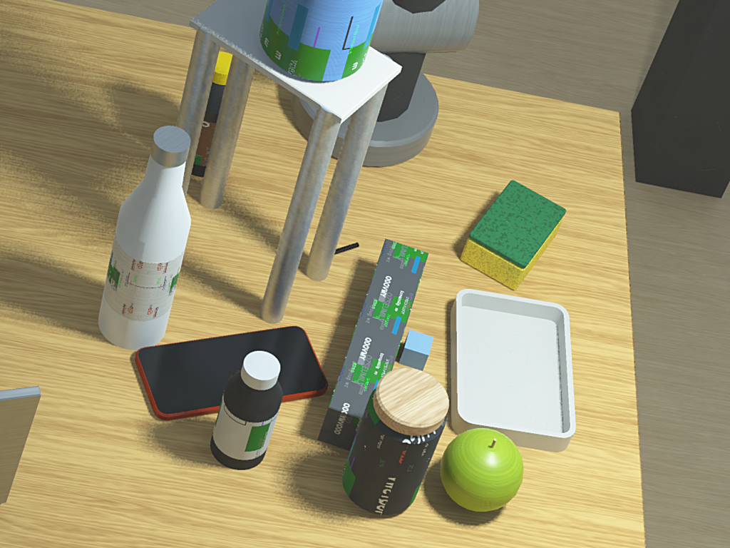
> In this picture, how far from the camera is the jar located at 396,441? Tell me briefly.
Somewhere near 1.66 m.
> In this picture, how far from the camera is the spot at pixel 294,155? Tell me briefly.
Somewhere near 2.00 m.
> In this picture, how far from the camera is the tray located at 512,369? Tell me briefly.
Somewhere near 1.88 m.
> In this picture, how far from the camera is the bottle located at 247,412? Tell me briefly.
Somewhere near 1.69 m.
